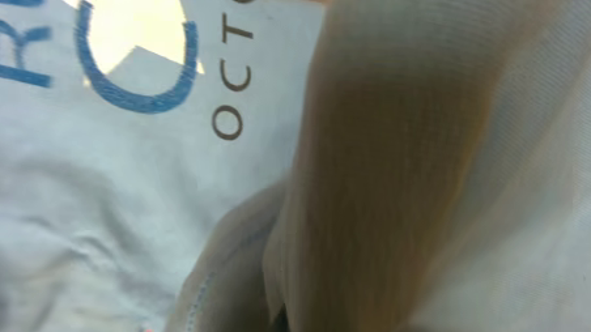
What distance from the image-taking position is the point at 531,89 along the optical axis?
0.142 m

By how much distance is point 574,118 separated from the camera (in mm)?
145

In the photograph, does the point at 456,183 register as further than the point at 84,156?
No

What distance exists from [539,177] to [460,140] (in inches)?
1.30

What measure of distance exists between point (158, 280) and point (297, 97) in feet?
0.322

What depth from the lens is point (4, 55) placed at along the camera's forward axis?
0.200m

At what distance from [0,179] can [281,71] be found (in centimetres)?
14.5

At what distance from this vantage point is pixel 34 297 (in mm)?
195

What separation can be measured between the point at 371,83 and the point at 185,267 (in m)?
0.108

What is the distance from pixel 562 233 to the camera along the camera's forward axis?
0.150 meters

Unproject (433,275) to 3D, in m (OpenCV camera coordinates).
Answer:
(0.050, 0.039, 0.149)

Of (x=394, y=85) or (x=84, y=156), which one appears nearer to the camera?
(x=394, y=85)

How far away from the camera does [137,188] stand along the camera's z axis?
188mm

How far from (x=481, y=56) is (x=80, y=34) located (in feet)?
0.547

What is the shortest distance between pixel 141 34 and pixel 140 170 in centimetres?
5.9

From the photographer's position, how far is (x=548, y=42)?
0.461 feet

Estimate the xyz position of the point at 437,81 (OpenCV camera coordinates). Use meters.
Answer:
(0.048, -0.028, 0.141)

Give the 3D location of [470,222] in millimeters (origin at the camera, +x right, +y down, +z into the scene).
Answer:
(62, 20, 148)

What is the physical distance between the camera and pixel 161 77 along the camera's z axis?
18.7cm

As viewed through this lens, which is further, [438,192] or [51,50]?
[51,50]

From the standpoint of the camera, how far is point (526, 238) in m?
0.150
